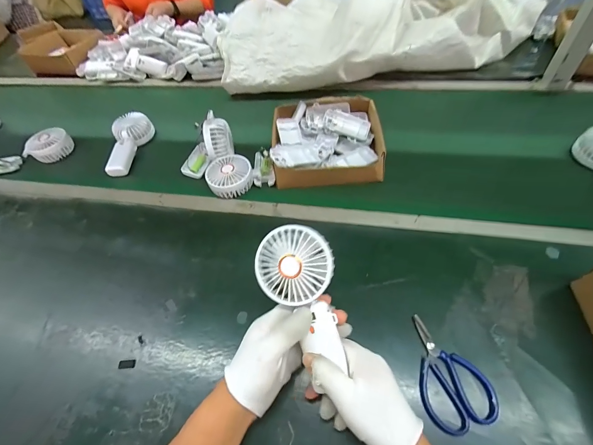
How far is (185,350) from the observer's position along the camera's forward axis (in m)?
0.405

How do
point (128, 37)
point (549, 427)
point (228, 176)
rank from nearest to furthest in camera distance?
point (549, 427) < point (228, 176) < point (128, 37)

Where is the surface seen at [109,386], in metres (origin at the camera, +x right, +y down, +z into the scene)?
(-0.250, 0.219, 0.387)

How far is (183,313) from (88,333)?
14.3 cm

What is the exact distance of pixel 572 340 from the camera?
36.9 cm

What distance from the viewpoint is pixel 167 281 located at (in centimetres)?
46.5

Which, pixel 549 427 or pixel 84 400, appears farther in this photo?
pixel 84 400

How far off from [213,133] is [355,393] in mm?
495

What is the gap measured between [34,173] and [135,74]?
40.4 cm

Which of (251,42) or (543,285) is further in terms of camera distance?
(251,42)

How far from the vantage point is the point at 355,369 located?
1.010 ft

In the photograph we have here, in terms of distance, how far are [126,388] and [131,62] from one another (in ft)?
2.943

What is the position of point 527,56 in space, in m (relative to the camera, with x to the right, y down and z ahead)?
(0.604, -0.434, 0.758)

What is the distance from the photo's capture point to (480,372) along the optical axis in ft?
1.138

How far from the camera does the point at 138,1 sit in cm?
116.7

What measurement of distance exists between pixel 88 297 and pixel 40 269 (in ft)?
0.375

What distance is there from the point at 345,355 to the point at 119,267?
39.9 cm

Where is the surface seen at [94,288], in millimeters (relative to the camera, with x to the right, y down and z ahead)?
(-331, 109, 477)

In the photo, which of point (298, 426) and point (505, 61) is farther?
point (505, 61)

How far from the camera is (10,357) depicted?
0.421 metres

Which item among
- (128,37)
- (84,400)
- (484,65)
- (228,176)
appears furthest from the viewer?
(128,37)

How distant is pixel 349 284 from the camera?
16.98 inches

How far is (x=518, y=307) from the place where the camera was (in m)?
0.384
